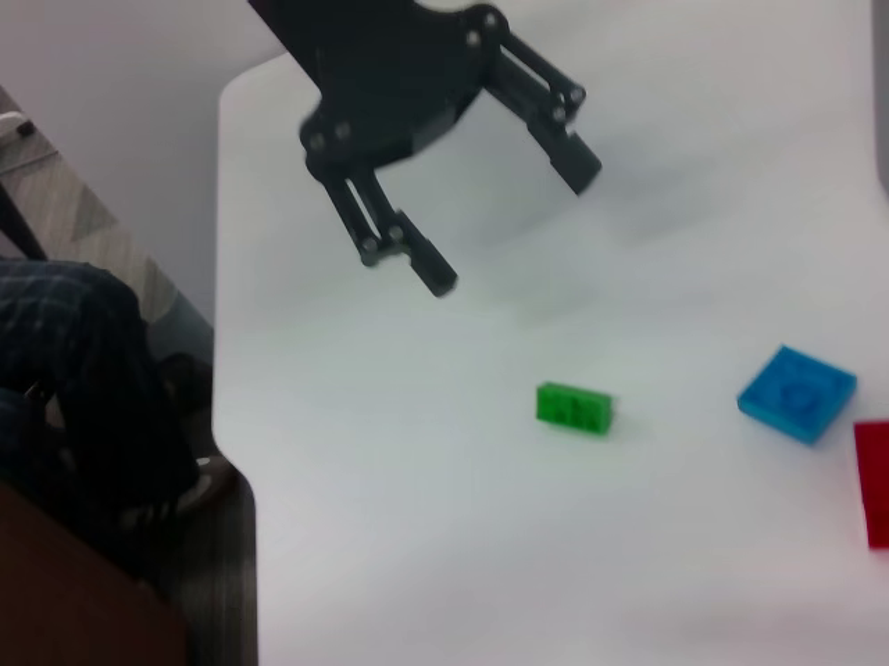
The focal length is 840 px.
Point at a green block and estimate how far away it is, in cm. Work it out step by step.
Position in the image: (563, 405)
Edges: (538, 399), (611, 416)
Size in pixels = sqrt((611 - 538)^2 + (416 - 399)^2) = 75 px
True size: about 3.2 cm
Distance = focal length * true size / size in pixels = 840 * 3.2 / 75 = 35.8 cm
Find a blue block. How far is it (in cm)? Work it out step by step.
Position in the image: (798, 394)
Edges: (778, 429), (813, 360)
Size in pixels = sqrt((813 - 778)^2 + (429 - 360)^2) = 77 px
True size: about 3.2 cm
Distance = focal length * true size / size in pixels = 840 * 3.2 / 77 = 34.9 cm
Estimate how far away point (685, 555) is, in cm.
31.2
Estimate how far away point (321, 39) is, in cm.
33.1
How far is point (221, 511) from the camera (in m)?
1.417
